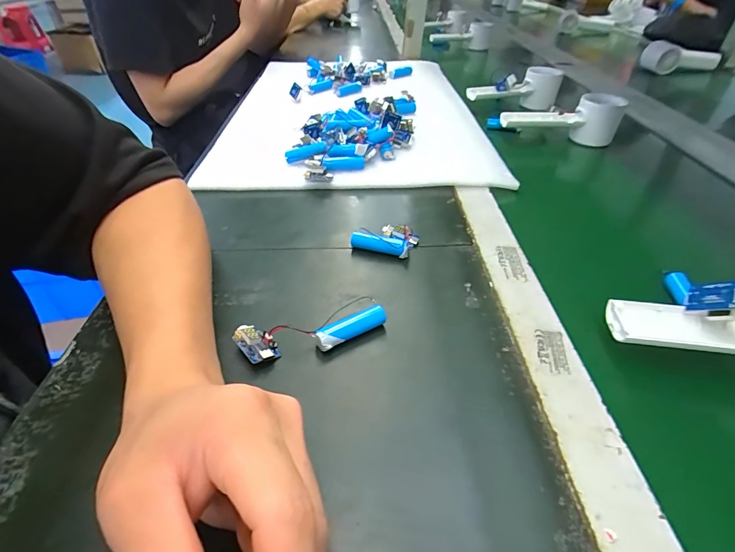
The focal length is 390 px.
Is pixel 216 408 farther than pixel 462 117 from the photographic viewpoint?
No

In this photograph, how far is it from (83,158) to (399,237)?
234 millimetres

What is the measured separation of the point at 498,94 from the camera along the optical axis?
64.5cm

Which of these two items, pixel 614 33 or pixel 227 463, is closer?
pixel 227 463

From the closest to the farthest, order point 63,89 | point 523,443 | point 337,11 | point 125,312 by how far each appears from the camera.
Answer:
point 523,443, point 125,312, point 63,89, point 337,11

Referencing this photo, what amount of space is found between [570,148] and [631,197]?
11.2 centimetres

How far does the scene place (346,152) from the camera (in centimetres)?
45.3

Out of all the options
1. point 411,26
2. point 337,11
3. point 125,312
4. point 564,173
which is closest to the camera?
point 125,312

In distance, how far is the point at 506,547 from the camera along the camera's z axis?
0.570 feet

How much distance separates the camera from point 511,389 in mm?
237

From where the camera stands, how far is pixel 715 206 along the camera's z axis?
51.0 centimetres

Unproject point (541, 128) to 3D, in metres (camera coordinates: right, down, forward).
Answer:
(0.249, -0.211, 0.556)

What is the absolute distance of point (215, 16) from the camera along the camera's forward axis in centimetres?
93.9

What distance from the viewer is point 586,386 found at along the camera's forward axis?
23.9 centimetres

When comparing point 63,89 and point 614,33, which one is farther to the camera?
point 614,33

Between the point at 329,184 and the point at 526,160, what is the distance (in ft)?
1.146

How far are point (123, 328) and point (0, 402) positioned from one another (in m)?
0.102

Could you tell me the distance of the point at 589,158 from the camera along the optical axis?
1.835 feet

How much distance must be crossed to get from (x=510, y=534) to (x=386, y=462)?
6.5cm

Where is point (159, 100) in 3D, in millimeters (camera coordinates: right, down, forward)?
(-435, -367, 812)

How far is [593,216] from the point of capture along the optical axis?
608 millimetres

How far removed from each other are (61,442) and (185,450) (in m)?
0.138

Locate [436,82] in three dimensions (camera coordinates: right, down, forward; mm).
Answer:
(133, -373, 752)
